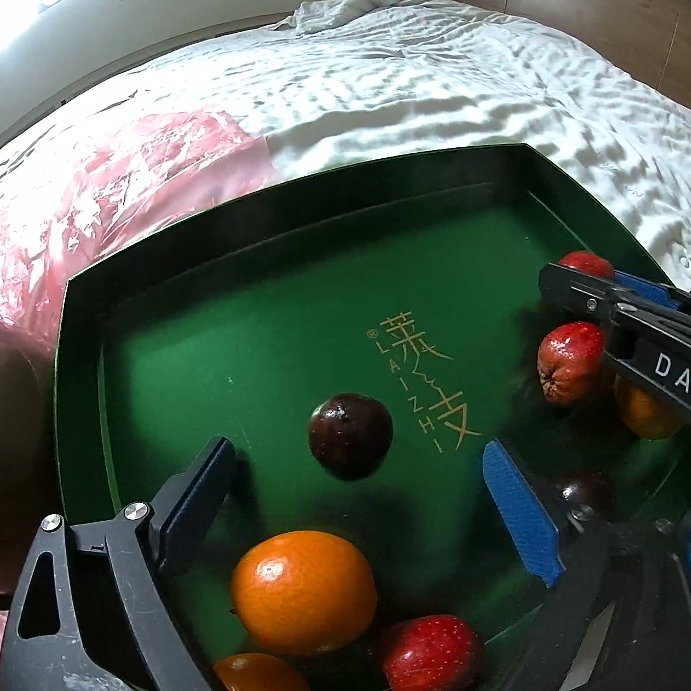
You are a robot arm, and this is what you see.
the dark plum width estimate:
2.8 centimetres
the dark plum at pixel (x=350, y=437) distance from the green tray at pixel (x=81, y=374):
12.9 centimetres
